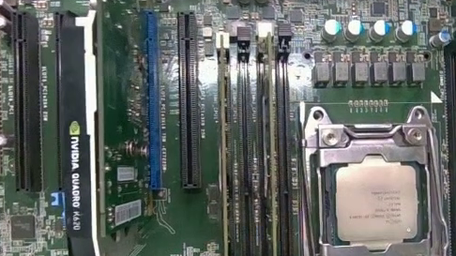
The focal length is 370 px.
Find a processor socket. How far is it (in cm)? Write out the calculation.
Pixel: (375, 204)
Edges: (301, 202), (441, 195)
Size in pixels = √((441 - 301)² + (202 - 195)²) = 140 px
True size ≈ 7.5 cm
Distance from the camera = focal length · true size / size in pixels = 370 · 7.5 / 140 = 19.8 cm
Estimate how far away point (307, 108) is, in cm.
19.9
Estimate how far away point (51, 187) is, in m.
0.19
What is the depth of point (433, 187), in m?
0.20
